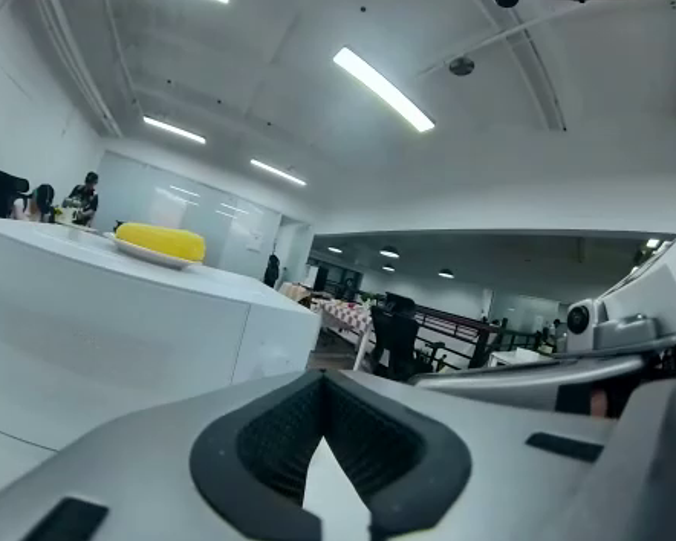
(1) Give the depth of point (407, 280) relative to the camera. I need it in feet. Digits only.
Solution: 21.9
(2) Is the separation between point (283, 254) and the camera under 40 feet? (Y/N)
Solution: Y
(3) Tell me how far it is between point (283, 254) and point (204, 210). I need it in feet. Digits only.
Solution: 6.8
